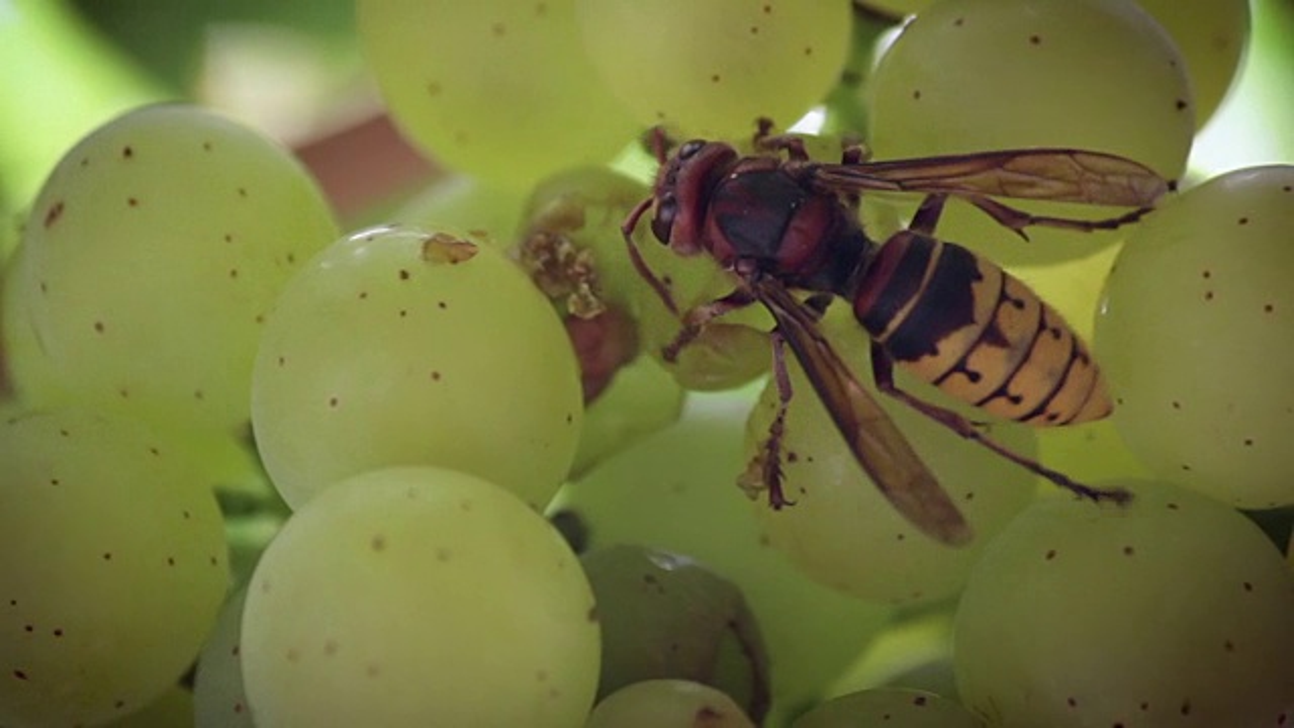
Prompt: what's the real distance the green grape at (x=415, y=369) to pixel (x=931, y=336)
[cm]
Response: 3.4cm

Prompt: how far is it pixel (x=114, y=245) to pixel (x=979, y=318)
[cm]
Response: 4.8cm

Prompt: What's the camera's distance to the green grape at (x=415, y=369) (cm)?
Response: 11.3cm

Prompt: How far from the camera would you say pixel (x=1054, y=187) is (cm)?
Response: 12.4cm

